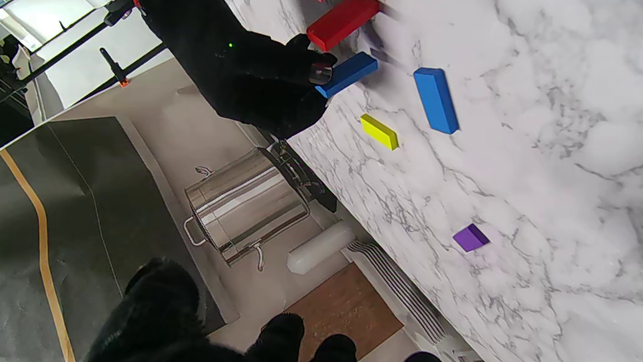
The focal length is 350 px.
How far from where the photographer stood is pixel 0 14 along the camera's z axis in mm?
3863

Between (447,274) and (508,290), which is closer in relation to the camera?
(508,290)

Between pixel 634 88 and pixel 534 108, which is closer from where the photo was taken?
pixel 634 88

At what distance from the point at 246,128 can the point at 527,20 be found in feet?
3.000

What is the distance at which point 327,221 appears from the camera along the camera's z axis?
80.9 centimetres

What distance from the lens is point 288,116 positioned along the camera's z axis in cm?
27.8

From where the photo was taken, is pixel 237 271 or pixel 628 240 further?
pixel 237 271

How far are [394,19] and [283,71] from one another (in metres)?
0.077

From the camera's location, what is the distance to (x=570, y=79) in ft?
0.486

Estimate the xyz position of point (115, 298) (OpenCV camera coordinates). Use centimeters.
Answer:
(-47.2, 26.8, 74.4)

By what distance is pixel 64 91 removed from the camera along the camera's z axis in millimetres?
2689

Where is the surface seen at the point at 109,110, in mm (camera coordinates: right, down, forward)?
(-647, -213, 1032)

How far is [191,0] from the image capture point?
9.30 inches

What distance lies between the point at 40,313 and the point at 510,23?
100.1 cm

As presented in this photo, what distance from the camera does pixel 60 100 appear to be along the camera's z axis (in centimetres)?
267.6

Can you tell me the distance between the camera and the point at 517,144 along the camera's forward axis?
0.197 meters

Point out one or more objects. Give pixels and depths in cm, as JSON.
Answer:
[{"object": "blue domino", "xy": [348, 74], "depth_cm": 25.6}]

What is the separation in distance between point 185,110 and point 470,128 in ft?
3.275
